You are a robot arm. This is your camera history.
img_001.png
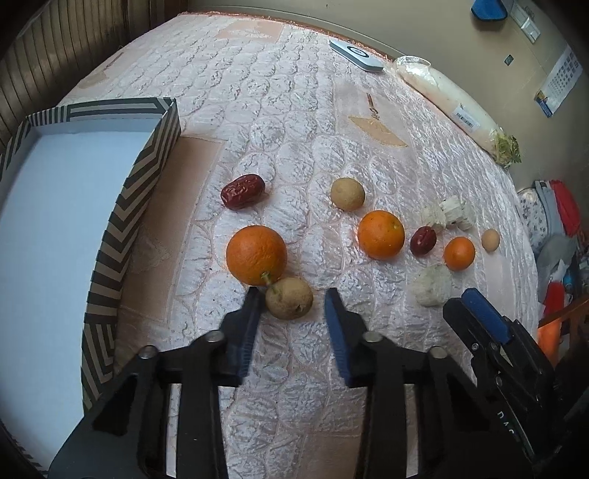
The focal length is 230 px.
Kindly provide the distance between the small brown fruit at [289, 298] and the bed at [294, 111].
175mm

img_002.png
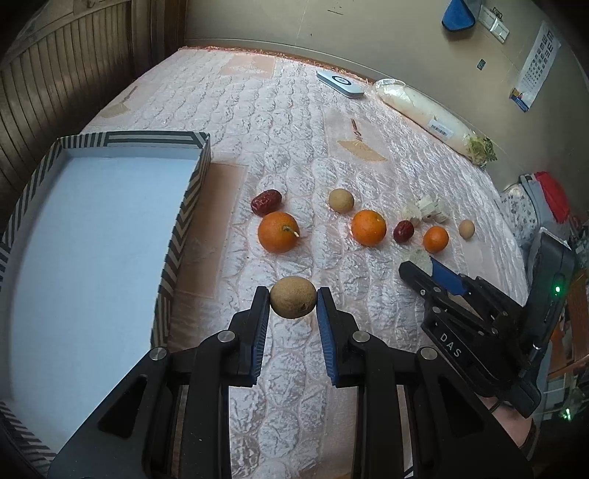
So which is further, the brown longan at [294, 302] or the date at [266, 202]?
the date

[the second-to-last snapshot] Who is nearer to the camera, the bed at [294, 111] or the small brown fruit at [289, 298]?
the small brown fruit

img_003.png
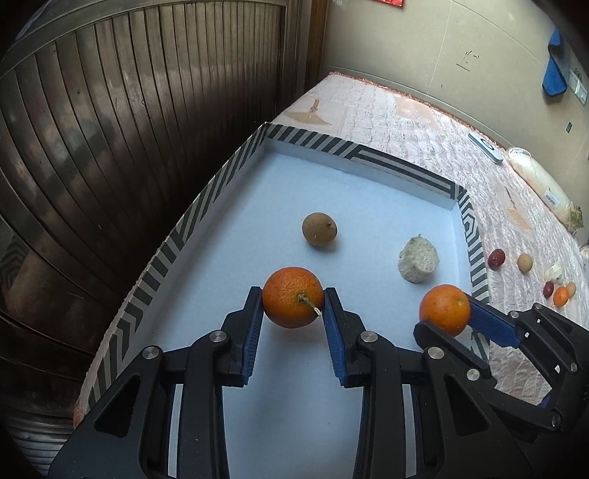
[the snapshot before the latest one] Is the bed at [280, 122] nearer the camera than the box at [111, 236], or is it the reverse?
the box

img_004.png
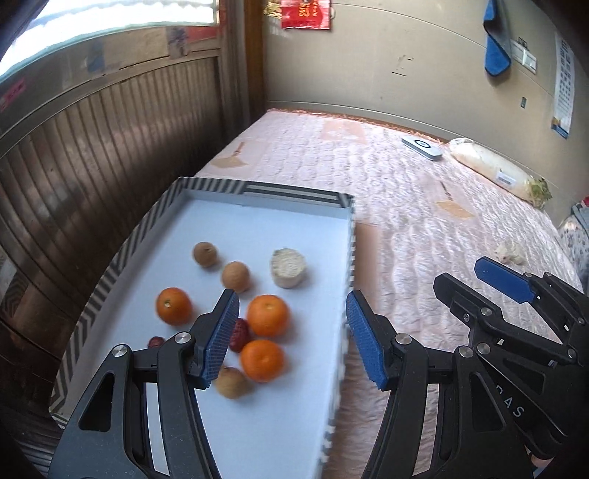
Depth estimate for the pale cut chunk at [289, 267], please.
197mm

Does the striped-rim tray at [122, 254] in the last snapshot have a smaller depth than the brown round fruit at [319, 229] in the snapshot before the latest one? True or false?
false

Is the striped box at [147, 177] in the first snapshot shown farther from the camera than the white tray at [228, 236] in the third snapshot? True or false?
false

